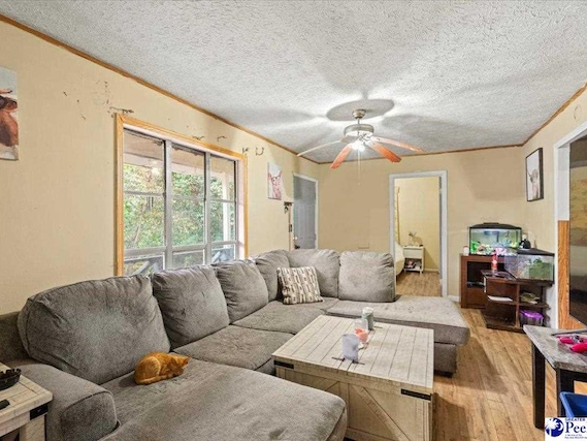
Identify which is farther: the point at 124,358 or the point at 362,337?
the point at 362,337

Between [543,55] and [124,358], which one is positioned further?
[543,55]

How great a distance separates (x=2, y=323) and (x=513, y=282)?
4.63 m

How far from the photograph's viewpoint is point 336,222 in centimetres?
581

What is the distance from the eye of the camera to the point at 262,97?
8.93 feet

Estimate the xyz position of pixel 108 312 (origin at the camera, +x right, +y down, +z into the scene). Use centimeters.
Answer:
(-103, 51, 166)

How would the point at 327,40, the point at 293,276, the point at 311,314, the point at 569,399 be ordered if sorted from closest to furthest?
the point at 569,399, the point at 327,40, the point at 311,314, the point at 293,276

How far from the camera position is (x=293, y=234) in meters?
4.89

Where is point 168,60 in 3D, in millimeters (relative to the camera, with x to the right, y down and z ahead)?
(-863, -1102, 2062)

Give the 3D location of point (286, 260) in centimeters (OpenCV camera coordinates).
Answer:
(-9, 49, 366)

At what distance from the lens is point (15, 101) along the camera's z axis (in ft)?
5.38

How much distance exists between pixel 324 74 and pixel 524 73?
4.92ft

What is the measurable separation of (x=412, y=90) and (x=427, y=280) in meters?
5.09

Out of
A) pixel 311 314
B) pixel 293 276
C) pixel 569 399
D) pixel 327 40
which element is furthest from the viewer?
pixel 293 276

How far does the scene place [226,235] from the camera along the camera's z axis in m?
3.49

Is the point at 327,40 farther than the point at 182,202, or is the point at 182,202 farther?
the point at 182,202

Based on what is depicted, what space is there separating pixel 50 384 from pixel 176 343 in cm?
90

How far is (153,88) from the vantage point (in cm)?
246

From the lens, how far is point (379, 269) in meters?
3.33

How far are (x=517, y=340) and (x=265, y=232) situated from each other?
10.2ft

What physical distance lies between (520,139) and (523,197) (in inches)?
34.6

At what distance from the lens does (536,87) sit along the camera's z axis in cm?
259

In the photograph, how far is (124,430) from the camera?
119cm
